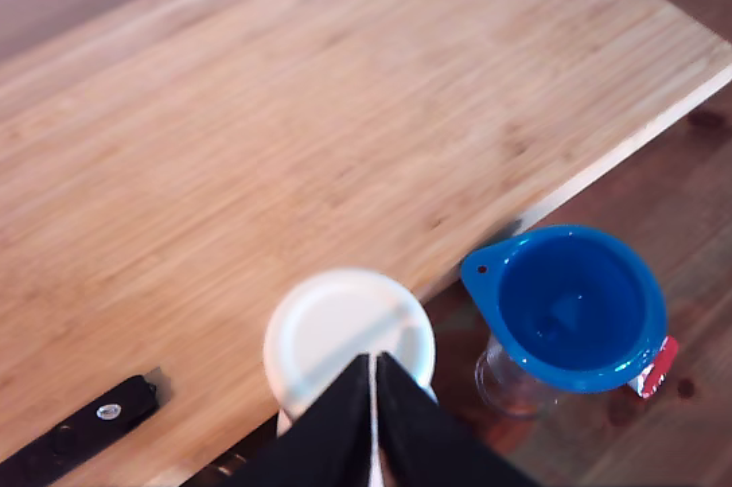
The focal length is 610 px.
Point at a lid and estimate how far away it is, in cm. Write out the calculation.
Pixel: (345, 314)
Edge pixels: (264, 356), (426, 317)
Size in pixels = √((426 - 264)² + (356 - 317)²) = 167 px
Physical size ≈ 4.4 cm
Depth = focal length · physical size / size in pixels = 610 · 4.4 / 167 = 16.1 cm
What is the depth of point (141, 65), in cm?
37.9
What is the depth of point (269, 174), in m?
0.337
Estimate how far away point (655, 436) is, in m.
0.396
